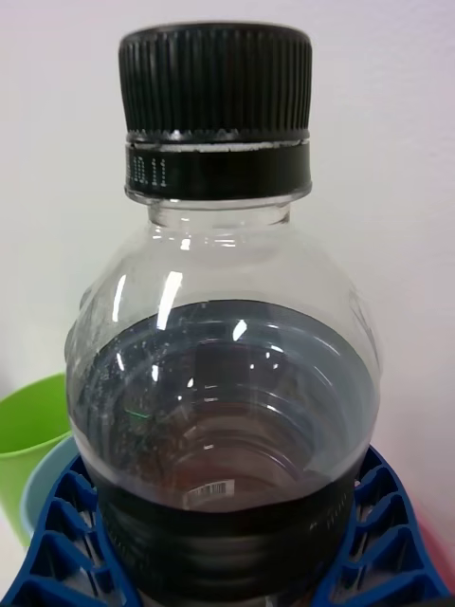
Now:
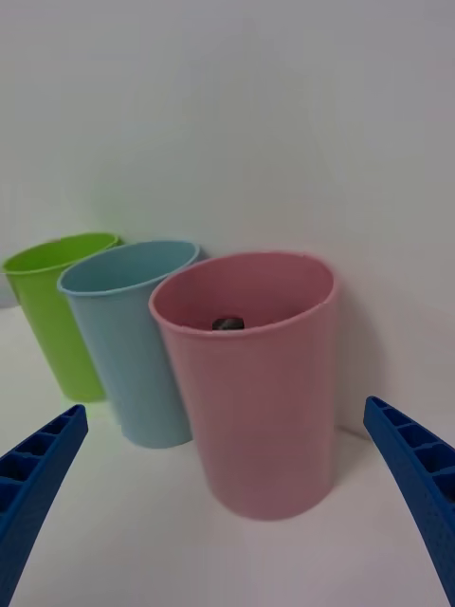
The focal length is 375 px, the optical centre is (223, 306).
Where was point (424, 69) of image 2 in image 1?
out of view
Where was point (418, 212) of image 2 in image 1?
out of view
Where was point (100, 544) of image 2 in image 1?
out of view
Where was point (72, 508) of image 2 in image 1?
out of view
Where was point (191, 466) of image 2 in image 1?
out of view
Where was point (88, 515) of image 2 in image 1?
out of view
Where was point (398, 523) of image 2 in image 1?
out of view
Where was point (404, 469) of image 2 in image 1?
on the gripper
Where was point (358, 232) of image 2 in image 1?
out of view
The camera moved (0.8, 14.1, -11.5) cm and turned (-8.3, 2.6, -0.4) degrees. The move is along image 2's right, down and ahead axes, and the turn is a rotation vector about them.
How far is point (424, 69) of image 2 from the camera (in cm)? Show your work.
Same point in image 1: out of view, so can't triangulate
Depth ≈ 25.5 cm
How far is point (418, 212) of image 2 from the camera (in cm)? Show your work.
Same point in image 1: out of view, so can't triangulate
Depth ≈ 29.6 cm
